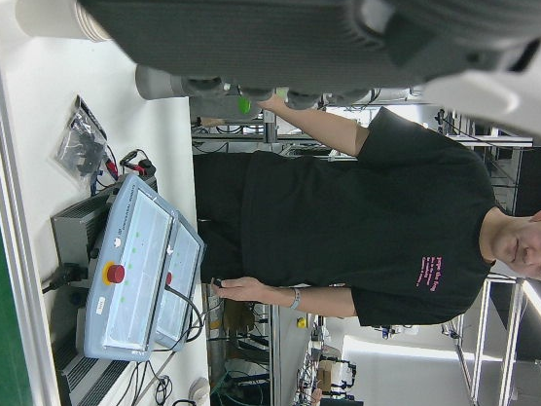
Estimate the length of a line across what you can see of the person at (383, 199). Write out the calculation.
Real size: about 54.1 cm
Edge pixels: (368, 325), (394, 113)
Apparent size = sqrt((394 - 368)^2 + (325 - 113)^2) = 214 px
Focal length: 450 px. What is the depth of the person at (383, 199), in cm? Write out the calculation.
Distance from the camera = focal length * real size / apparent size = 450 * 54.1 / 214 = 113.8 cm
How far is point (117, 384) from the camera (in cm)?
91.7
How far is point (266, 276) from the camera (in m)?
1.17
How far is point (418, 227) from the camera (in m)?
1.06
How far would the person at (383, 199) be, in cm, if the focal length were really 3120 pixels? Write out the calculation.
Distance from the camera = focal length * real size / apparent size = 3120 * 54.1 / 214 = 788.7 cm
